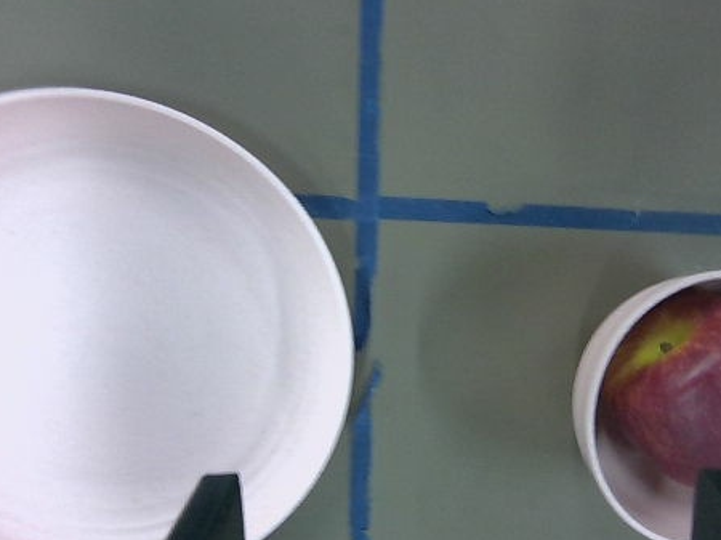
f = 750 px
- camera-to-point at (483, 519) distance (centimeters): 34.8
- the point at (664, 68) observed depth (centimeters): 33.5
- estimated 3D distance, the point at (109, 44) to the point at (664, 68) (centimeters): 23.7
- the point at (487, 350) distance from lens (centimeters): 34.0
